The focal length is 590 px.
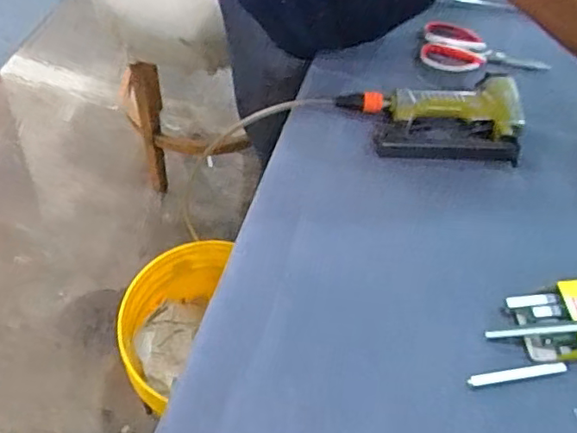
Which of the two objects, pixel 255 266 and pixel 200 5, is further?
pixel 200 5

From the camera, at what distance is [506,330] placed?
0.622 meters

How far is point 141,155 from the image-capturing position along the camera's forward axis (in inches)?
65.39

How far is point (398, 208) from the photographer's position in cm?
71.3

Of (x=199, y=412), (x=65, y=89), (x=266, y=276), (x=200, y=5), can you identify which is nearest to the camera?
(x=199, y=412)

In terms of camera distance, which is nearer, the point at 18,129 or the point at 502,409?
the point at 502,409

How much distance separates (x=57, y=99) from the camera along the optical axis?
183.4cm

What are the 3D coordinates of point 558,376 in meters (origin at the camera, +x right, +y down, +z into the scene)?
(0.275, 0.163, 0.603)

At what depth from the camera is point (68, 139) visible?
67.97 inches

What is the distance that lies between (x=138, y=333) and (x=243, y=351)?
621 millimetres

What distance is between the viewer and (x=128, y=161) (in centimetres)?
164.9

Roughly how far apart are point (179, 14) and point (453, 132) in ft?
2.157

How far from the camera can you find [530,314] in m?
0.629

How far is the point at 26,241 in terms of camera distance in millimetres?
1520

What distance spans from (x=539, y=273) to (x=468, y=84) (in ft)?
1.060

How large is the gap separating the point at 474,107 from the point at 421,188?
0.463 feet

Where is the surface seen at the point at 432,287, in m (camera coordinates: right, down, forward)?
(0.161, 0.079, 0.660)

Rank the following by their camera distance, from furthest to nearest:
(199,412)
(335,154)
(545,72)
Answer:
(545,72)
(335,154)
(199,412)

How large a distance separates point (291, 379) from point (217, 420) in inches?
3.20

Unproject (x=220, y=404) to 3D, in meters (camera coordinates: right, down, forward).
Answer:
(-0.065, 0.179, 0.562)

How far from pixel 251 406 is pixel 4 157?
137.4 cm

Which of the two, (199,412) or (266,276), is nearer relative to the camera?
(199,412)

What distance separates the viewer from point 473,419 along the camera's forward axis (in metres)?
0.573
